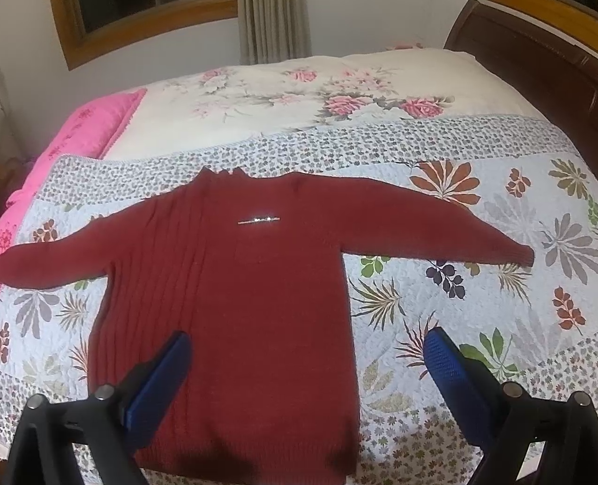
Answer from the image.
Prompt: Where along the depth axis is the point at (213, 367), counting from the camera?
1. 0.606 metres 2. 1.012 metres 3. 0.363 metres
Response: 3

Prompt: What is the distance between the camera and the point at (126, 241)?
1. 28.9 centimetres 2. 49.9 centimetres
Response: 2

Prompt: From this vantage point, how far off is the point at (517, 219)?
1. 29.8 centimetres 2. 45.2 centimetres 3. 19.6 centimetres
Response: 2

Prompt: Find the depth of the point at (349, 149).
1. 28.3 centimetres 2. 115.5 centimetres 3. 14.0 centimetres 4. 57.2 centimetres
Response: 4

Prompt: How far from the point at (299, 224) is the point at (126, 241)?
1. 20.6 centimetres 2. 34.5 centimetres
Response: 2

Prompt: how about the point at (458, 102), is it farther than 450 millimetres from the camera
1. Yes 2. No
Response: 1

